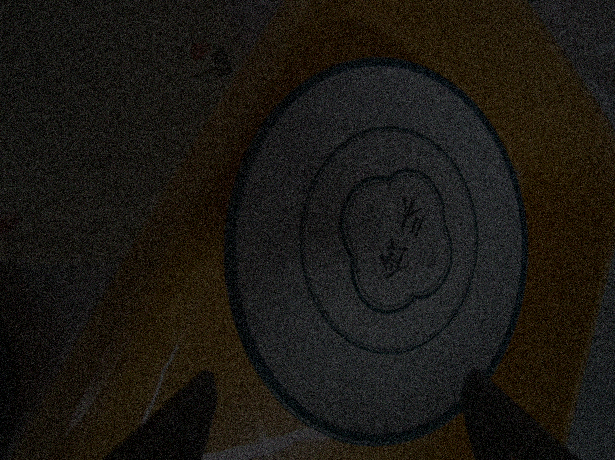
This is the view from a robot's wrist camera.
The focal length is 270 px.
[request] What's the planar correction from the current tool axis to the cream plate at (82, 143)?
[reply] Needs 12.1 cm left and 6.5 cm up to point at the cream plate at (82, 143).
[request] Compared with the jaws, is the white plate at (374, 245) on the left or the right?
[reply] Right, judging by the image.
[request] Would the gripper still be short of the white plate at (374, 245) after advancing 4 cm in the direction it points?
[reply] yes
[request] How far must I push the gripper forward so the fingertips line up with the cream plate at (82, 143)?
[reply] 7.2 cm.
